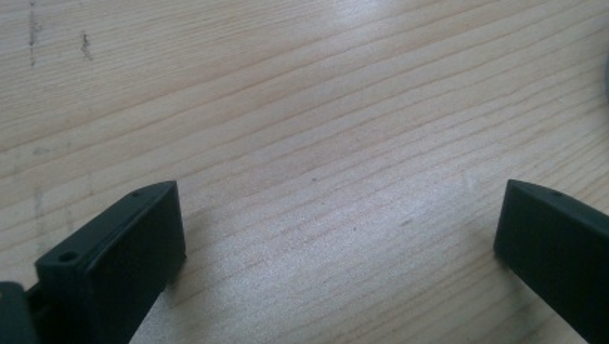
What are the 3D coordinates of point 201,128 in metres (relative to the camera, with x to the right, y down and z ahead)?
(-0.038, -0.016, 0.118)

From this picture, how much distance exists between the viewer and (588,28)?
5.51 inches

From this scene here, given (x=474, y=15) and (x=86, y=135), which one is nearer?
(x=86, y=135)

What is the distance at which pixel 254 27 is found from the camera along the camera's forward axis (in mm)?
141

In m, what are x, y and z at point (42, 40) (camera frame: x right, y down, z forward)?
(-0.113, -0.056, 0.138)

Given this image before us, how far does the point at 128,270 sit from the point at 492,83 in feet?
0.451

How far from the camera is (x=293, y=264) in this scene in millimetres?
97

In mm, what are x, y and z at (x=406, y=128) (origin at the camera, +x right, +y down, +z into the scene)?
(37, -16, 118)

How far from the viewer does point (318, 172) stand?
0.110 metres

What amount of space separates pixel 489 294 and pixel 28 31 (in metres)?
0.205

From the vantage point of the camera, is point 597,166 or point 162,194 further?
point 597,166

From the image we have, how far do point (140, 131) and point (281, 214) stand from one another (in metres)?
0.062

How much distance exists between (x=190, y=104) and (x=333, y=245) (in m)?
0.075

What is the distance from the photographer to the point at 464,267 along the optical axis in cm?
9.6

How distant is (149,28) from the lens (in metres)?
0.141

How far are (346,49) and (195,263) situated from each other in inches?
3.98

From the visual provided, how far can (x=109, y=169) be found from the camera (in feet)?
0.364

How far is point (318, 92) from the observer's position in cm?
12.5

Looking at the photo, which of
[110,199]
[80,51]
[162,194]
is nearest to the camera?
[162,194]

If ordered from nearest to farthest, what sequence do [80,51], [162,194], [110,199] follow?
[162,194], [110,199], [80,51]

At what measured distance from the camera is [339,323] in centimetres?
9.0

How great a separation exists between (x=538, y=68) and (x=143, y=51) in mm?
163
